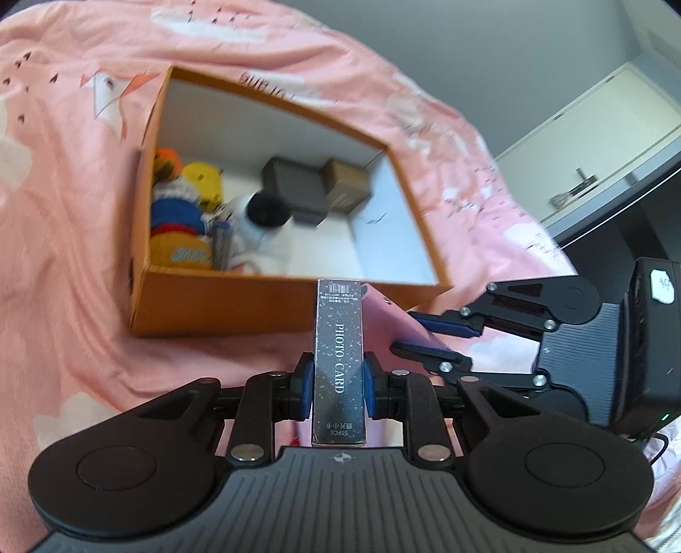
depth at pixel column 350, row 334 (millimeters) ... 139
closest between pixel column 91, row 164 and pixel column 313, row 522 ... pixel column 313, row 522
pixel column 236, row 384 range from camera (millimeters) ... 243
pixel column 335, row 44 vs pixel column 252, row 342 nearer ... pixel column 252, row 342
